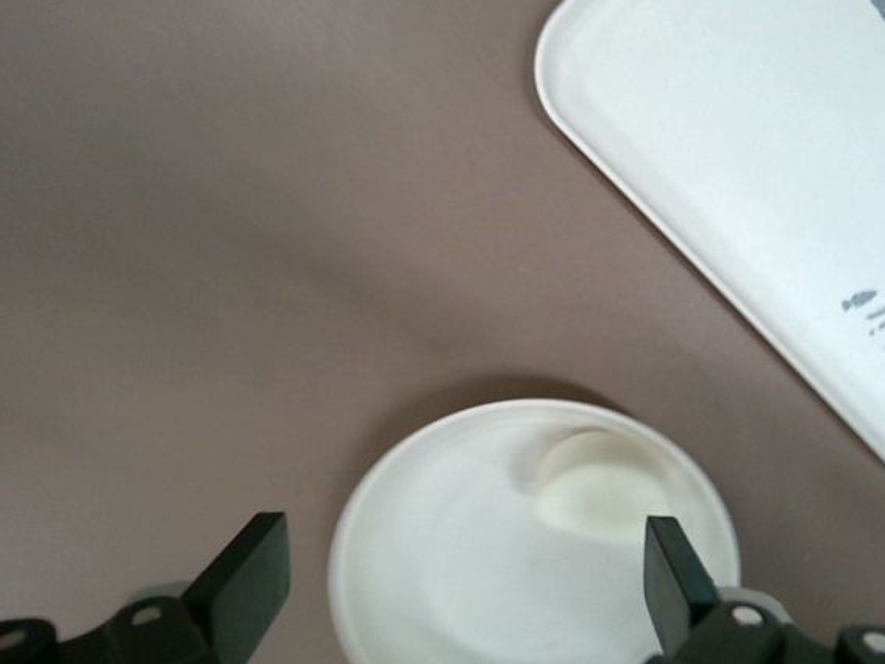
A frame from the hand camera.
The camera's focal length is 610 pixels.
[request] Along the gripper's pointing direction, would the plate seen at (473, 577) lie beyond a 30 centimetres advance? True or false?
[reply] false
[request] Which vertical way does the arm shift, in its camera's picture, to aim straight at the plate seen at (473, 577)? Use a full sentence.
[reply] In the camera picture, the jaws need to travel toward the plate seen at (473, 577) by going down.
